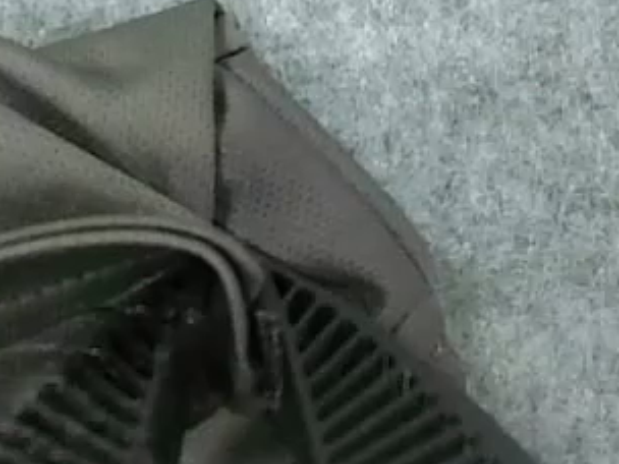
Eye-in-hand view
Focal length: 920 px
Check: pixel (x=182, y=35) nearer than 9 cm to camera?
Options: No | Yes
No
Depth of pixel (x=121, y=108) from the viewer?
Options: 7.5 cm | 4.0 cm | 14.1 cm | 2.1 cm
14.1 cm
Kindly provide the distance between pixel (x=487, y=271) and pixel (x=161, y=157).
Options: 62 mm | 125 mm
62 mm
